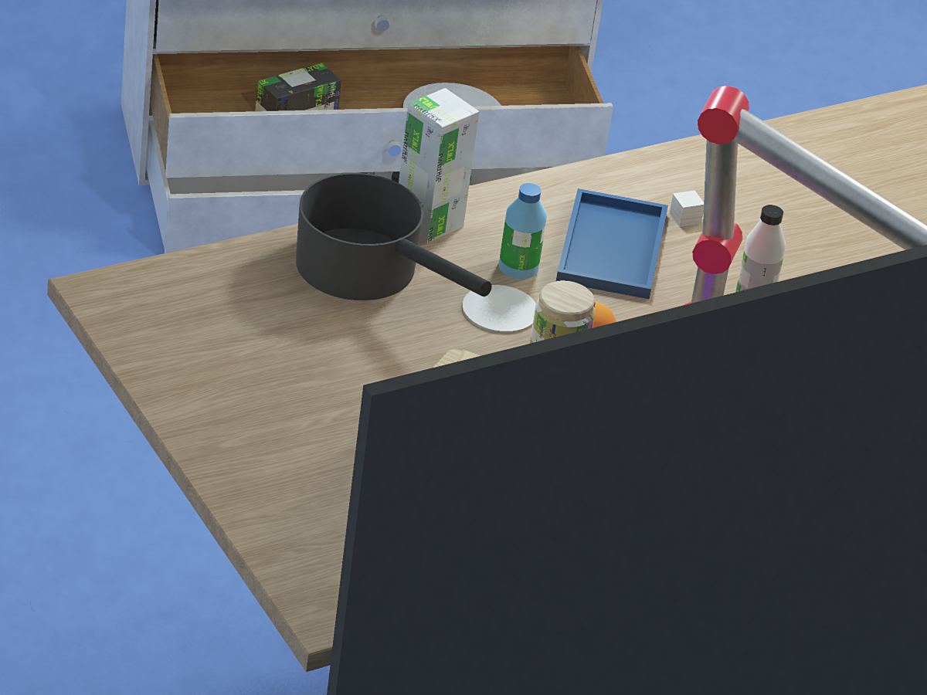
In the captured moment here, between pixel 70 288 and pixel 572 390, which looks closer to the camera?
pixel 572 390

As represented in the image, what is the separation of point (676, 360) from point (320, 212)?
0.918 meters

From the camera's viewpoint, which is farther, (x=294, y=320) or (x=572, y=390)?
(x=294, y=320)

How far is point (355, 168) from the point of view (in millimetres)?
5715

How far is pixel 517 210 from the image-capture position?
4.346m

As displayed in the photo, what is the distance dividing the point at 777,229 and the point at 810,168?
8.44 inches

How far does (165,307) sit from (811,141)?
42.45 inches

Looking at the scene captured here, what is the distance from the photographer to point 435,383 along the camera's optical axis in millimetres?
3449

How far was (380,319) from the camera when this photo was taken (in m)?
4.292

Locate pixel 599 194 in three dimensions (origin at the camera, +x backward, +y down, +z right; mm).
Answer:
(-4555, -220, 196)

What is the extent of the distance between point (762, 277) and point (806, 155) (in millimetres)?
275

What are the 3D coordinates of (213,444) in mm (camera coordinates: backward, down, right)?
(-4045, 124, -318)

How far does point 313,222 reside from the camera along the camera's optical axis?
4403 mm

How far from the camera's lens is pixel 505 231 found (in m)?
4.373

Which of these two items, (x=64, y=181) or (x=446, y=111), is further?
(x=64, y=181)

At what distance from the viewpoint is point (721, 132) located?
13.502ft

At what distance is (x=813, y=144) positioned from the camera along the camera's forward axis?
187.15 inches
